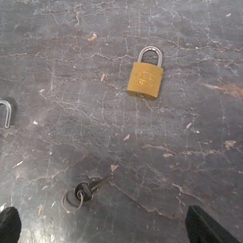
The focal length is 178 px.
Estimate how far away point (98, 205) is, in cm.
13.6
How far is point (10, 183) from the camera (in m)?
0.15
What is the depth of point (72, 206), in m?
0.14
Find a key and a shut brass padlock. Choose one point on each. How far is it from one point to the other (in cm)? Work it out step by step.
Key: pixel (87, 187), depth ≈ 14.0 cm
Shut brass padlock: pixel (145, 80), depth ≈ 14.2 cm
Difference in the image plane ≈ 9.2 cm
Depth difference = 14.2 − 14.0 = 0.2 cm
Straight-line distance = √(difference in the image plane² + depth difference²) = √(9.2² + 0.2²) = 9.2 cm
